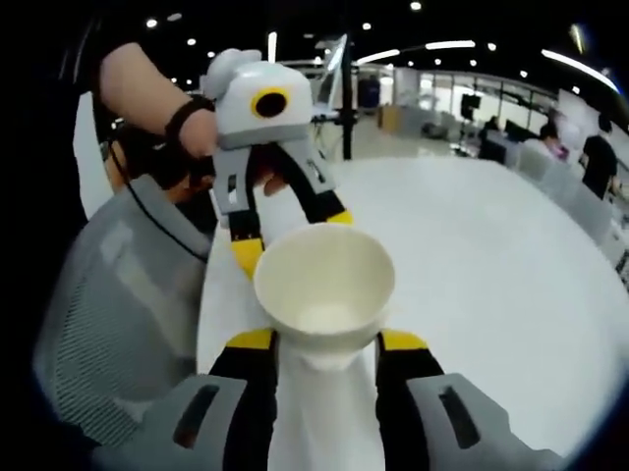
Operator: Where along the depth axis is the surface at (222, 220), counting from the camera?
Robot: 14.2 centimeters
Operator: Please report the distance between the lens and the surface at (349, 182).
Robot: 48.2 centimeters
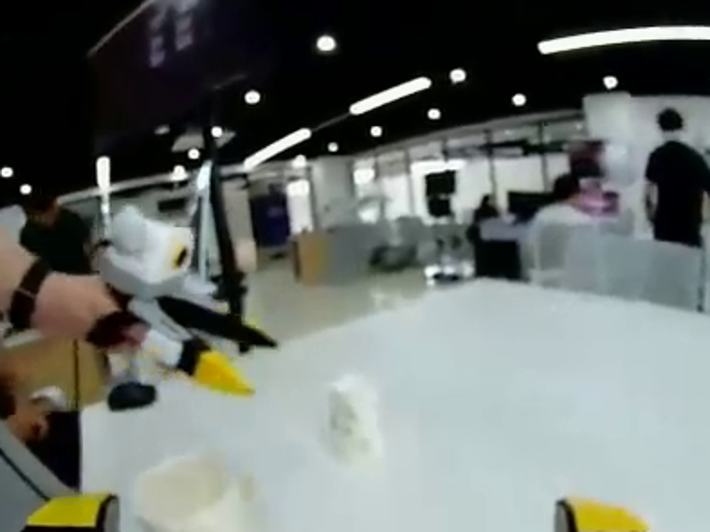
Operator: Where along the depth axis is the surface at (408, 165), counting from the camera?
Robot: 520.3 centimeters
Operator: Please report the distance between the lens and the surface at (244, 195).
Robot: 534.3 centimeters
